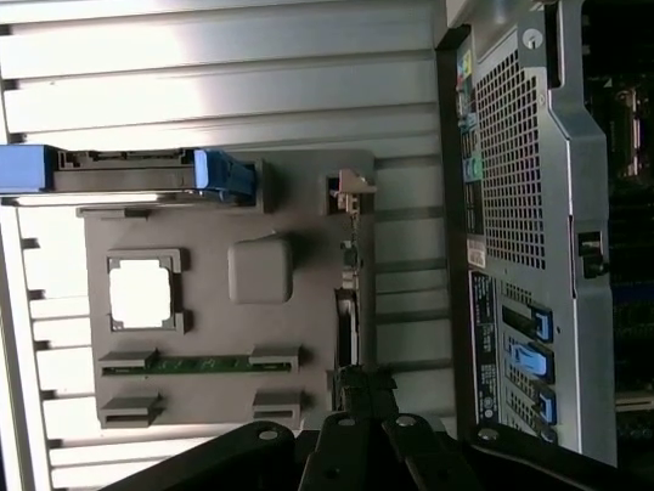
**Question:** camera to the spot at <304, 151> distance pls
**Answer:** 35.9 cm

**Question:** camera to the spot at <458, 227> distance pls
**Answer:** 34.9 cm

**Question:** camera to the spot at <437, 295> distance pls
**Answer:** 37.0 cm

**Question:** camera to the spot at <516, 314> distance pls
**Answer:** 32.0 cm

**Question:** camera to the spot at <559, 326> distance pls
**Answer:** 21.5 cm

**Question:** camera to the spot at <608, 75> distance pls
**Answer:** 33.8 cm

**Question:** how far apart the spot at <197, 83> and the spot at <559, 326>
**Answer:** 29.8 cm

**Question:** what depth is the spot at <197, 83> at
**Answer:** 36.2 cm

